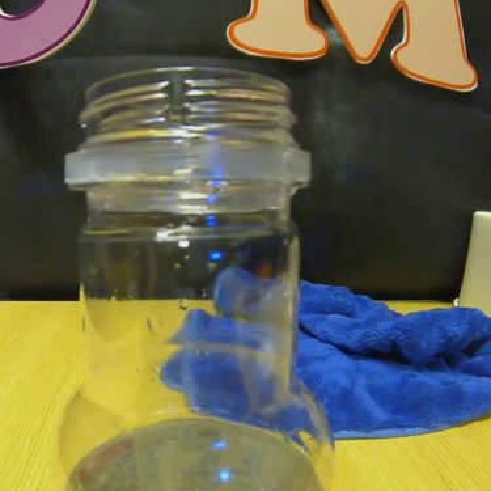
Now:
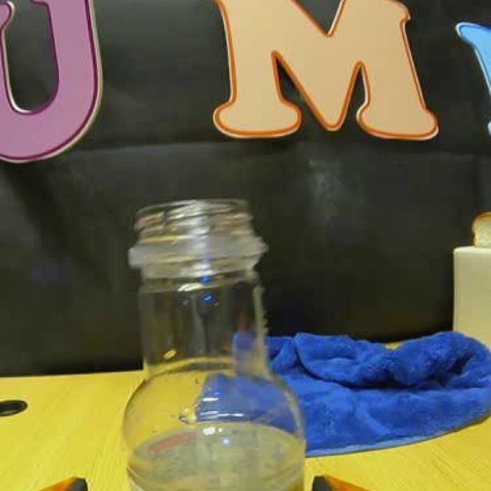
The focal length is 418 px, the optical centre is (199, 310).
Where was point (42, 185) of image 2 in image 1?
[22, 93]
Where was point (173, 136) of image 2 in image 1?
[177, 48]
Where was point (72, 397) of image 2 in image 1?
[33, 329]
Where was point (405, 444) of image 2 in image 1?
[404, 436]
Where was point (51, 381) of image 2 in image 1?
[13, 308]
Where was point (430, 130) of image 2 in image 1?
[469, 83]
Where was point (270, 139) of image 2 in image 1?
[289, 62]
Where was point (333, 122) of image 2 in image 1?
[364, 55]
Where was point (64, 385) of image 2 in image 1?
[27, 314]
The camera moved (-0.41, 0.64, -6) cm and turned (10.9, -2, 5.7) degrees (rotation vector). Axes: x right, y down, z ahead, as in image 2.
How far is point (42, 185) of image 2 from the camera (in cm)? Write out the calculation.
In image 1: (22, 93)
Lens distortion: too large to triangulate
Depth by eye ≈ 48.1 cm
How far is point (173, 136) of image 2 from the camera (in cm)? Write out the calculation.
In image 1: (177, 48)
Lens distortion: too large to triangulate
Depth by eye ≈ 47.2 cm
